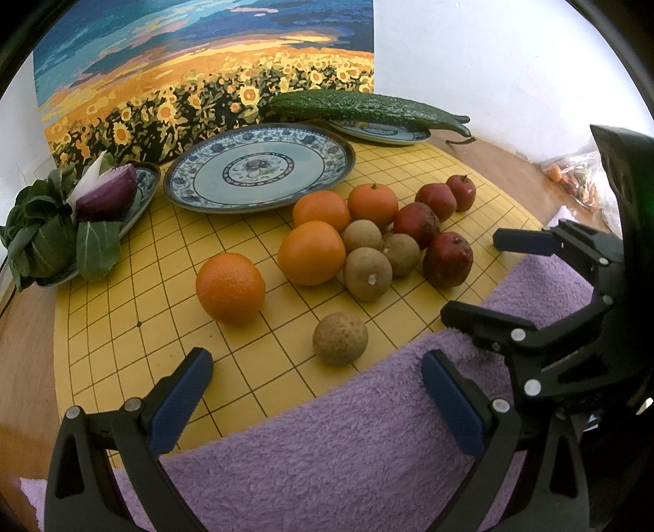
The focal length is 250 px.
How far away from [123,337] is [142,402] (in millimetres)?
78

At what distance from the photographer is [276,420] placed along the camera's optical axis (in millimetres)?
94

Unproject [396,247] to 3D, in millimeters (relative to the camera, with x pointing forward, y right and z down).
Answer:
(134, 45, -17)

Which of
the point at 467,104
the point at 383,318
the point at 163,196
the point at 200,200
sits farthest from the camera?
the point at 467,104

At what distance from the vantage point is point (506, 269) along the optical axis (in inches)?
5.99

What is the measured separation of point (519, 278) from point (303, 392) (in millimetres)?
165

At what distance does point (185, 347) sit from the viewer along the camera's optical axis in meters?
0.115

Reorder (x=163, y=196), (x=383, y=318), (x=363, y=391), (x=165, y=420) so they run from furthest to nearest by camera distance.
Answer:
(x=163, y=196) → (x=383, y=318) → (x=363, y=391) → (x=165, y=420)

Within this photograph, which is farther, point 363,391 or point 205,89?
point 205,89

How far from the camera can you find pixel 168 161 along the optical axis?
256 mm

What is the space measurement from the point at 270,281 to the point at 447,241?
0.335 ft

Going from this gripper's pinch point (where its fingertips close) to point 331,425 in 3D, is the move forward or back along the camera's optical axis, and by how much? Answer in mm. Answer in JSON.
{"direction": "back", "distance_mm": 39}

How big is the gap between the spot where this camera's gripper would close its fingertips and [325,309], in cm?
2.0

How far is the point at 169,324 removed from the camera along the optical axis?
4.83 inches

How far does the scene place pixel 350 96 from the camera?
24.3 cm

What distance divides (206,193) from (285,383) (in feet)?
0.531

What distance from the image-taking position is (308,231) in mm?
122

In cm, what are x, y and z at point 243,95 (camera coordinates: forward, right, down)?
(25.2, -9.3, -23.7)

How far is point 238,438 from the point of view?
8.7 cm

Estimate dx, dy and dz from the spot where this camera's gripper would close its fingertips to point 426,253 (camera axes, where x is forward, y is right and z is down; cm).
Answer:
(0.3, 6.4, -4.9)

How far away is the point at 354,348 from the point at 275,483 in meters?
0.068

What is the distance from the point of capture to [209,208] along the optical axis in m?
0.153

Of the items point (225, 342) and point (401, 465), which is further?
point (225, 342)

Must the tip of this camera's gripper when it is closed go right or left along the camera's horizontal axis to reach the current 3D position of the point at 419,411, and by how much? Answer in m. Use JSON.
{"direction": "right", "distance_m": 0.046}

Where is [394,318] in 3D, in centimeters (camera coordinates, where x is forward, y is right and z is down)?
(12.9, 4.2, 2.1)

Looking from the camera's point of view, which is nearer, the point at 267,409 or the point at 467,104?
the point at 267,409

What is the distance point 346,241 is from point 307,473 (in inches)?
4.66
